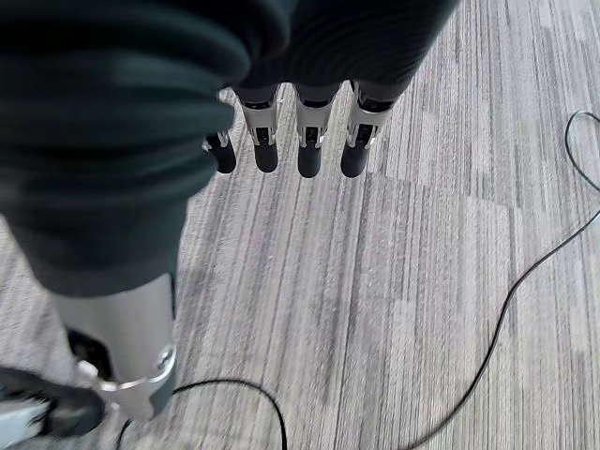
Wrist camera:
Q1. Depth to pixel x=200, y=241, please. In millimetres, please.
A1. 436

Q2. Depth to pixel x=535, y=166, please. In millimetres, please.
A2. 542

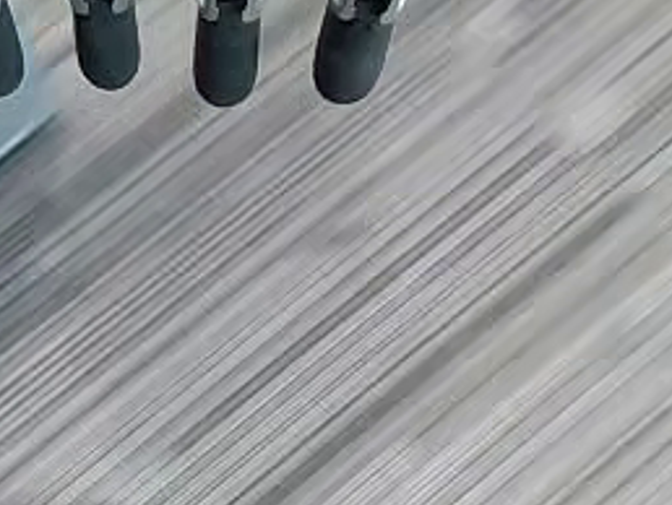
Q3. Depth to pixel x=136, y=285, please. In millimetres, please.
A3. 600

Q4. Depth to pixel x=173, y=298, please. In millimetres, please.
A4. 598

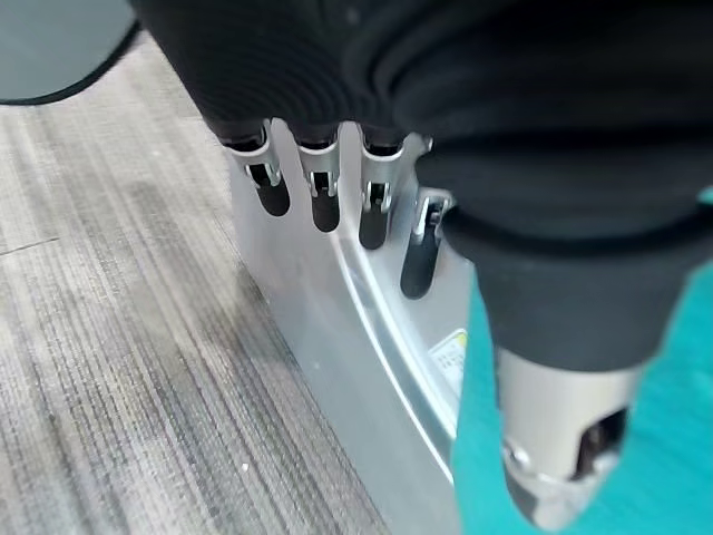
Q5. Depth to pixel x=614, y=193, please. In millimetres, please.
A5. 49

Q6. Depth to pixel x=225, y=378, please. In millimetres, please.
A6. 328

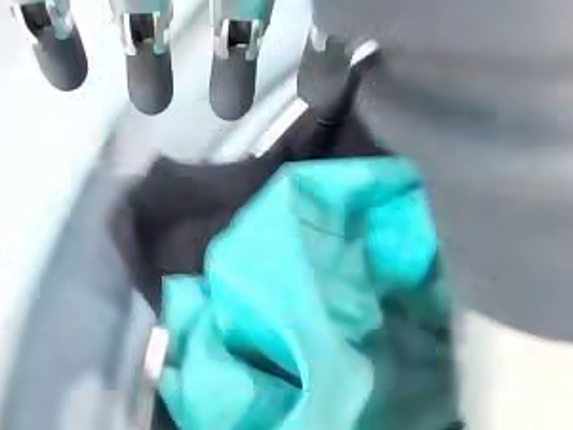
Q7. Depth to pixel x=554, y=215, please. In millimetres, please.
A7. 63

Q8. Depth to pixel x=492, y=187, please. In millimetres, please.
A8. 64

